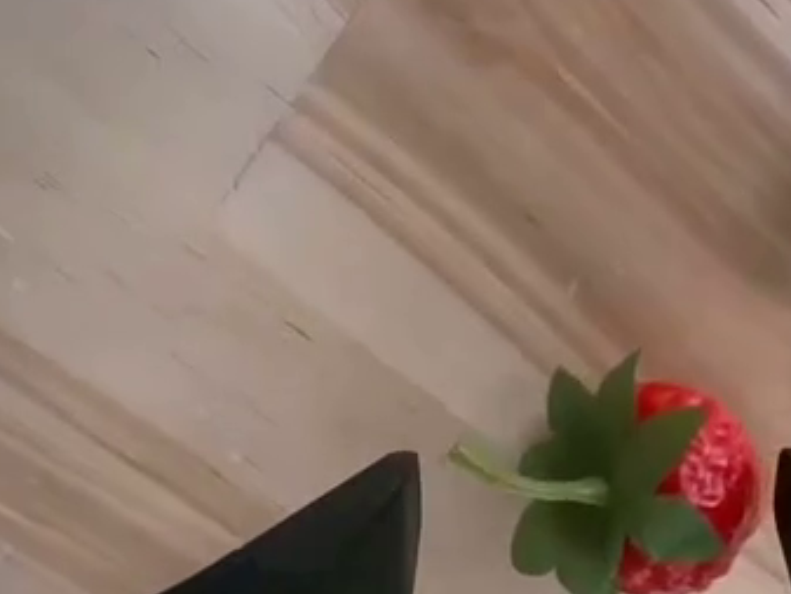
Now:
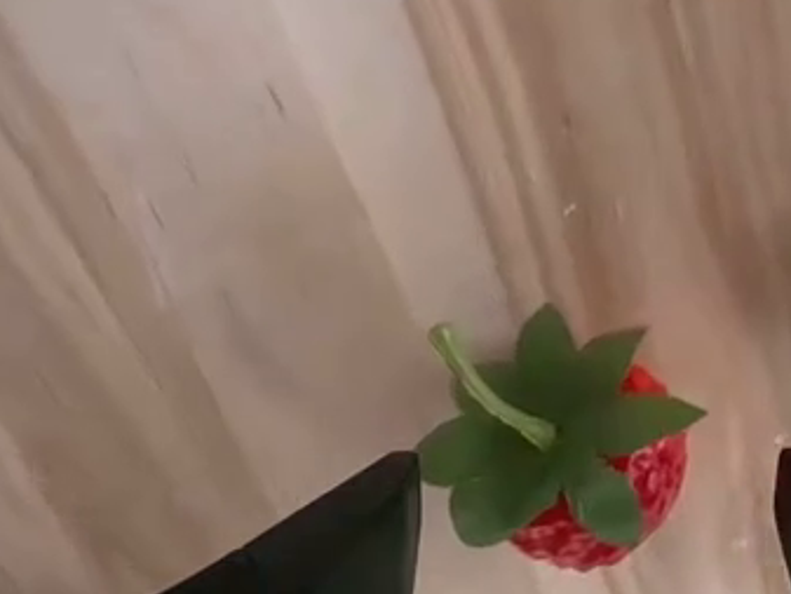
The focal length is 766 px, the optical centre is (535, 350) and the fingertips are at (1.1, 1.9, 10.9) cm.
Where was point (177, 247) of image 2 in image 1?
[282, 482]
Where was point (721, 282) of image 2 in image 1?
[739, 279]
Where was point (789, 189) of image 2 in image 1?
[755, 166]
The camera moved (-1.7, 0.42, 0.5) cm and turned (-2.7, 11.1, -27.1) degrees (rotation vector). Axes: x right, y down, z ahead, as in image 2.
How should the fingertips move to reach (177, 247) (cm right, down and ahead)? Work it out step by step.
Match in image 1: (282, 482)
Lens distortion: small
Without the rotation = (282, 482) rotated by (2.7, -11.1, 27.1) degrees = (82, 279)
Parallax in x = 82 − 177 = -95 px
Pixels from centre = 82 − 535 = -453 px
Depth = (focal length × move right − pixels from centre × move ahead) / parallax = (766 × (-1.7) − (-453) × 0.5) / (-95) = (-1302.2 − (-226.5)) / (-95) = -1075.7 / (-95) = 11.3 cm
Right of the camera = (x − centre x) × depth / focal length = (177 − 535) × 11.3 / 766 = -5.3 cm
Down from the camera = (y − centre y) × depth / focal length = (247 − 350) × 11.3 / 766 = -1.5 cm
Offset = (right, down, depth) − fingertips = (-5.3, -1.5, 11.3) − (1.1, 1.9, 10.9) = (-6.4, -3.4, 0.4) cm
Between the fingers? no
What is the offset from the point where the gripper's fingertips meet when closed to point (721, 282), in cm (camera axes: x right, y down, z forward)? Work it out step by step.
Match in image 1: (739, 279)
Lens distortion: small
Without the rotation = (739, 279) rotated by (2.7, -11.1, 27.1) degrees = (609, 311)
Parallax in x = 609 − 721 = -112 px
Pixels from centre = 609 − 535 = 74 px
Depth = (focal length × move right − pixels from centre × move ahead) / parallax = (766 × (-1.7) − 74 × 0.5) / (-112) = (-1302.2 − 37) / (-112) = -1339.2 / (-112) = 12.0 cm
Right of the camera = (x − centre x) × depth / focal length = (721 − 535) × 12.0 / 766 = 2.9 cm
Down from the camera = (y − centre y) × depth / focal length = (282 − 350) × 12.0 / 766 = -1.1 cm
Offset = (right, down, depth) − fingertips = (2.9, -1.1, 12.0) − (1.1, 1.9, 10.9) = (1.8, -3.0, 1.1) cm
Between the fingers? no
